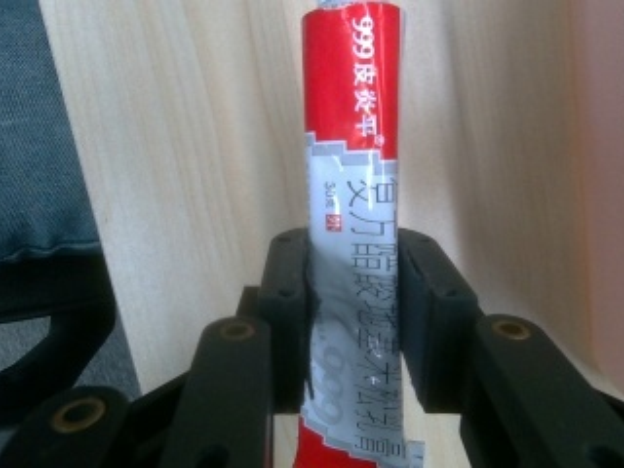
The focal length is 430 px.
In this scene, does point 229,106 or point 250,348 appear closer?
point 250,348

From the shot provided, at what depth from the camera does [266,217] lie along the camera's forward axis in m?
0.162

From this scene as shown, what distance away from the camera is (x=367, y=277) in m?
0.078

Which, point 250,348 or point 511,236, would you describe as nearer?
point 250,348

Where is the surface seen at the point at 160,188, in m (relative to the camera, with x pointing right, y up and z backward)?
(-0.057, 0.017, -0.160)

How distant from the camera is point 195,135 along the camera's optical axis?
0.516ft

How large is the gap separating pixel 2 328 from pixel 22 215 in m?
0.808

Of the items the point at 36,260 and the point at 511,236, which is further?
the point at 36,260

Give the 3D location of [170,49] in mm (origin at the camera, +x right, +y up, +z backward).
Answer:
(-51, 67, -152)

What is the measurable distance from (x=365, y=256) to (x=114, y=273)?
0.124 meters

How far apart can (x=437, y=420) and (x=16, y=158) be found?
0.241m

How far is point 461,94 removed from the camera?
15.6cm

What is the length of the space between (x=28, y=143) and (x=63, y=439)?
0.214 meters

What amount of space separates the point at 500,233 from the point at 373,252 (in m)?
0.108

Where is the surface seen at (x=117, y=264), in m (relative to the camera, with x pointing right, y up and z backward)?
(-0.075, -0.012, -0.164)

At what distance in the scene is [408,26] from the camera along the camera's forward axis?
5.95 inches

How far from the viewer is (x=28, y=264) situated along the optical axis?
320 mm

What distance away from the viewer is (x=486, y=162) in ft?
0.524

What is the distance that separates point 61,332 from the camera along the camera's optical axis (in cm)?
38.7

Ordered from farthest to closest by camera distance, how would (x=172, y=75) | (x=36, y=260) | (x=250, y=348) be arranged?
1. (x=36, y=260)
2. (x=172, y=75)
3. (x=250, y=348)

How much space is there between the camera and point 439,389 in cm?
7.2

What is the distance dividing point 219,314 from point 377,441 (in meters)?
0.097

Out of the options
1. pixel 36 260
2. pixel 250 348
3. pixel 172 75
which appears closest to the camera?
pixel 250 348
